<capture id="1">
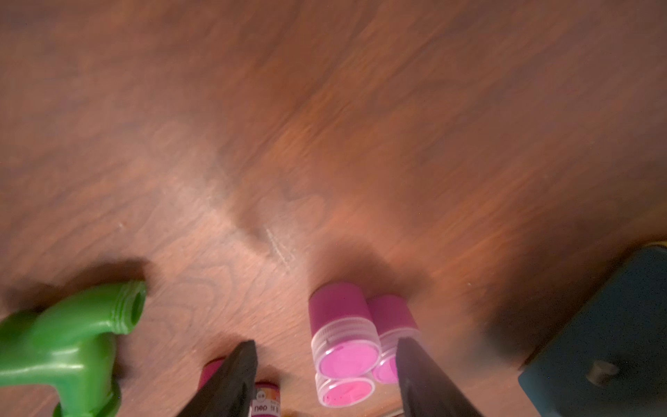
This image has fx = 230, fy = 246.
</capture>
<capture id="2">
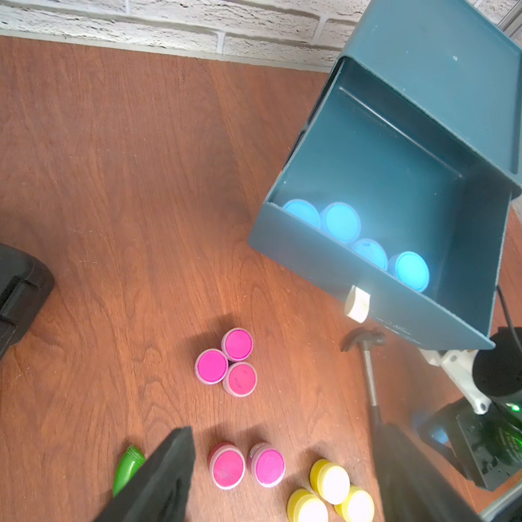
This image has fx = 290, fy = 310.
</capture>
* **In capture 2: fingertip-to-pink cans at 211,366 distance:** 22.7cm
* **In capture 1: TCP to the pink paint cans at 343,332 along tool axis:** 1.0cm
